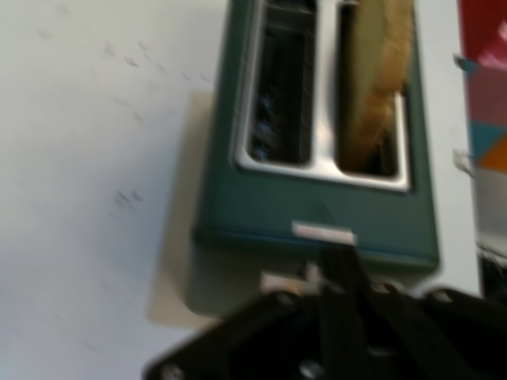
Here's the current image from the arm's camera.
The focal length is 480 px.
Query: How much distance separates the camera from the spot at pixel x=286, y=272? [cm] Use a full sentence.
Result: The estimated depth of the spot at pixel x=286, y=272 from the camera is 25.1 cm.
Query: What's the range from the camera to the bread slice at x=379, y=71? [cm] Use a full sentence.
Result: The z-distance from the camera to the bread slice at x=379, y=71 is 23.8 cm.
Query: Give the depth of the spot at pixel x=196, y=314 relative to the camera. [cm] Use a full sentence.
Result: From where the picture was taken, the spot at pixel x=196, y=314 is about 36.8 cm away.
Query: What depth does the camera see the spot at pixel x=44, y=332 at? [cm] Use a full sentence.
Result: The camera sees the spot at pixel x=44, y=332 at a depth of 35.1 cm.
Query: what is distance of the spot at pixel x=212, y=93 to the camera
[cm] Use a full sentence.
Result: In this image, the depth of the spot at pixel x=212, y=93 is roughly 46.9 cm.
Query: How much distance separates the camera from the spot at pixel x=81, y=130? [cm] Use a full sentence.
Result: Along the camera's viewing axis, the spot at pixel x=81, y=130 is 43.4 cm out.
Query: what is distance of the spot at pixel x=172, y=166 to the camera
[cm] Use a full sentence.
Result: The image puts the spot at pixel x=172, y=166 at a depth of 42.7 cm.
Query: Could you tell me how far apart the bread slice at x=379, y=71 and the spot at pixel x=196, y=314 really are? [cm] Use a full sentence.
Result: The real-world distance between the bread slice at x=379, y=71 and the spot at pixel x=196, y=314 is approximately 22.8 cm.
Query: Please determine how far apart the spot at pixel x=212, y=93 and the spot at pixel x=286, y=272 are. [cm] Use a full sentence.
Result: The direct distance between the spot at pixel x=212, y=93 and the spot at pixel x=286, y=272 works out to 26.5 cm.
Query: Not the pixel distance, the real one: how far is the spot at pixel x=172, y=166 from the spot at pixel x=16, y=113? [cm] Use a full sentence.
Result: A string stretched from the spot at pixel x=172, y=166 to the spot at pixel x=16, y=113 would measure 14.9 cm.
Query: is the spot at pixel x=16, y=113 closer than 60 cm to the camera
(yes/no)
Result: yes
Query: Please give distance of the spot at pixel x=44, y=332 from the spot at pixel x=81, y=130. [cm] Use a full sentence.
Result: The real-world distance between the spot at pixel x=44, y=332 and the spot at pixel x=81, y=130 is approximately 17.8 cm.
